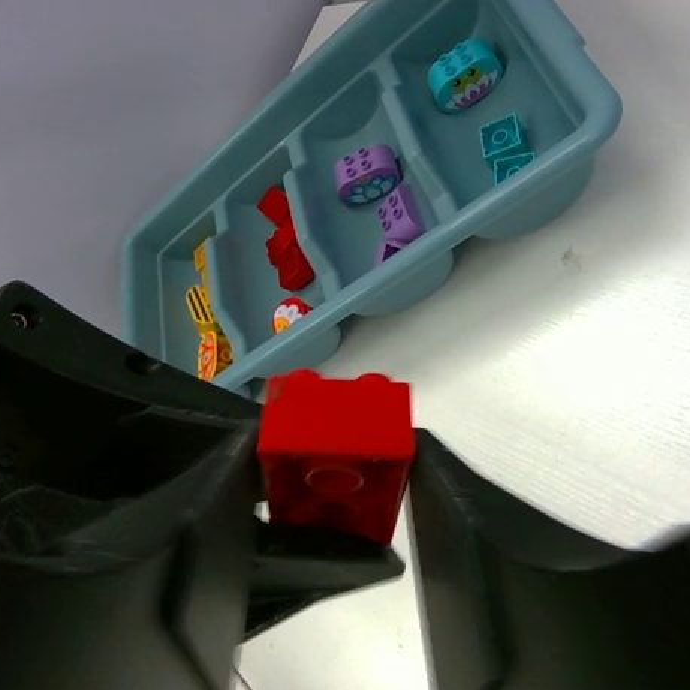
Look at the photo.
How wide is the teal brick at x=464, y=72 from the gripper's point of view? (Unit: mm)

61mm.

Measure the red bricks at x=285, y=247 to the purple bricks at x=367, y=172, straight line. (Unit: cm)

12.3cm.

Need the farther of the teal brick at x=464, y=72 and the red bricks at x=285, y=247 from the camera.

The red bricks.

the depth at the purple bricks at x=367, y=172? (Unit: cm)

55.0cm.

